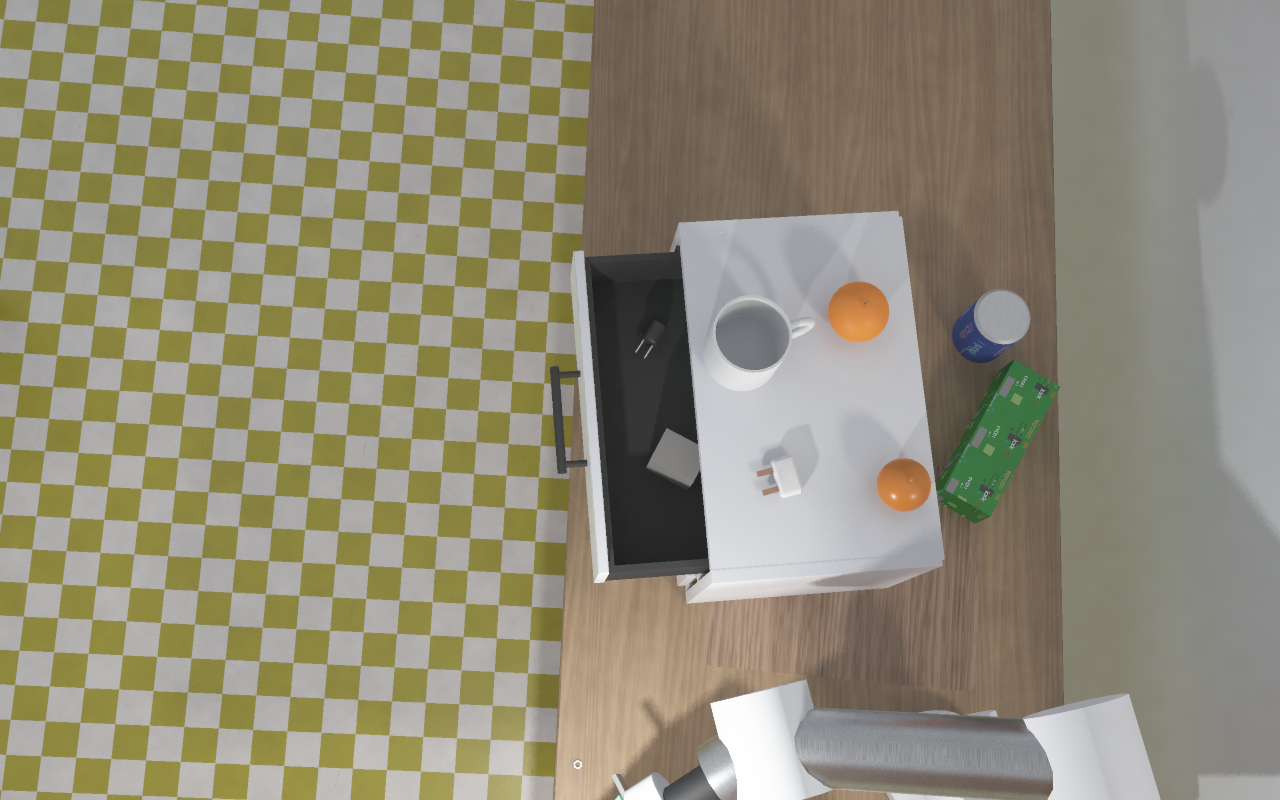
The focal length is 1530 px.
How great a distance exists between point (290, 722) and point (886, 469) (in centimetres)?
126.3

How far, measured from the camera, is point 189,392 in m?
2.63

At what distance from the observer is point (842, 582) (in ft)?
6.05

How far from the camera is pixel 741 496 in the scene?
5.677 feet

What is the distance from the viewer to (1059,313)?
99.44 inches

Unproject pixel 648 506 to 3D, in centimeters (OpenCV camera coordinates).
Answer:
(1.0, 12.8, 184.3)

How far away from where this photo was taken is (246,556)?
2.58 metres

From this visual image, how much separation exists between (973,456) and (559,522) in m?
0.88

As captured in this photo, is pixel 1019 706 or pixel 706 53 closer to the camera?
pixel 1019 706

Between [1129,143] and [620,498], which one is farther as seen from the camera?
[1129,143]

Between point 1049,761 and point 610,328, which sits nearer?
point 1049,761

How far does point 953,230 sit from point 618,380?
0.55 metres

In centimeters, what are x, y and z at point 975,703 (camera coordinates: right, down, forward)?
(43.0, 38.9, 196.7)

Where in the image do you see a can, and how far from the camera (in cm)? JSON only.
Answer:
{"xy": [991, 326], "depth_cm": 196.2}

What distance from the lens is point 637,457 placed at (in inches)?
73.04

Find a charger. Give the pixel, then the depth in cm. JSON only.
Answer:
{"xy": [783, 477], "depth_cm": 172.5}

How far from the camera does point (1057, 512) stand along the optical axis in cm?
203.0

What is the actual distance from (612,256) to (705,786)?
61.8 cm

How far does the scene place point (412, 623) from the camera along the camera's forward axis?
101.34 inches
